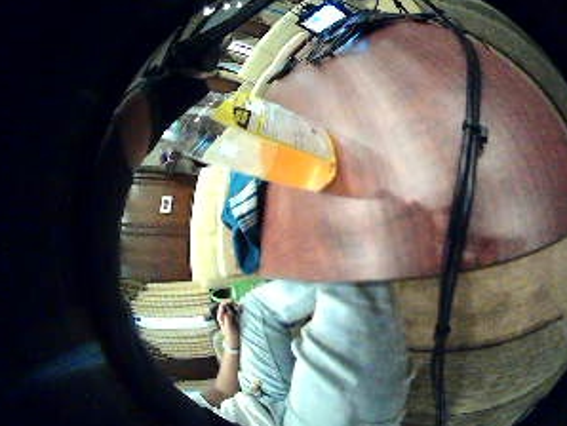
- estimated 3D distance, the surface at (324, 132) to the surface at (343, 126): 22 mm
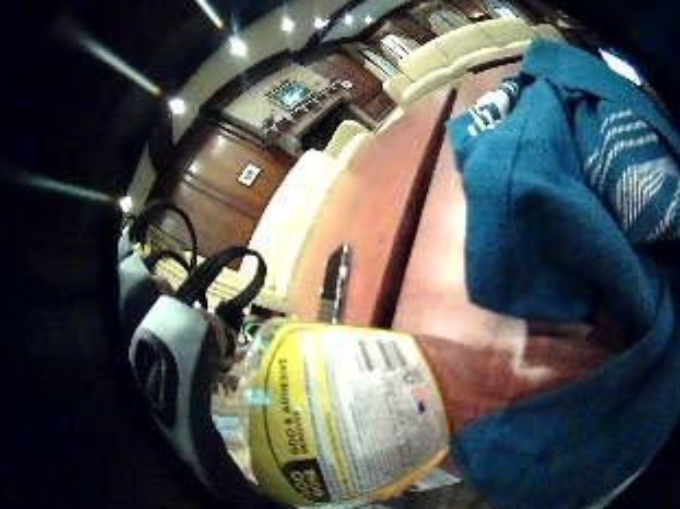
- estimated 3D distance, the surface at (355, 208) to the surface at (484, 374): 378 mm
